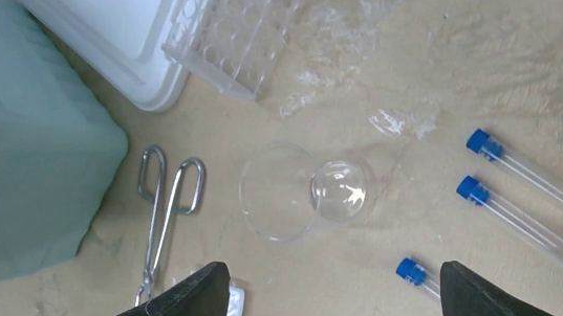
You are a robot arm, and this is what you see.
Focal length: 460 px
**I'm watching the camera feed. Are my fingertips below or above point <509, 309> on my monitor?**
above

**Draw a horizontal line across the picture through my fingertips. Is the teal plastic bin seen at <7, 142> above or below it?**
above

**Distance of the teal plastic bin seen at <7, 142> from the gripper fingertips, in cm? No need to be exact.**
30

